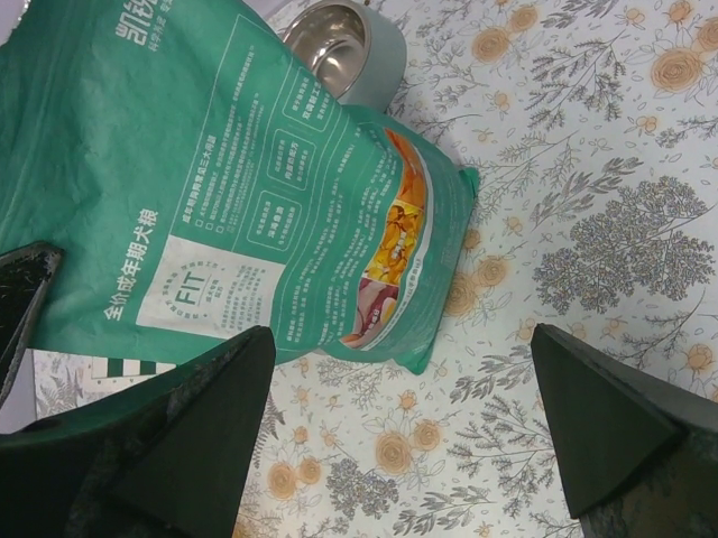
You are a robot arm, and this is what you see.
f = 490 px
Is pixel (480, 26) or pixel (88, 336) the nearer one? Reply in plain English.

Looks like pixel (88, 336).

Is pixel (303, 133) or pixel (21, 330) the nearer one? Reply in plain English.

Looks like pixel (21, 330).

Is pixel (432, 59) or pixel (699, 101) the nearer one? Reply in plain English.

Looks like pixel (699, 101).

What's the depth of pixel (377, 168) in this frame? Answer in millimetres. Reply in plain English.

It's 317 millimeters away.

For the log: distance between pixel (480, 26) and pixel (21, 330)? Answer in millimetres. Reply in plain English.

My estimate is 489 millimeters.

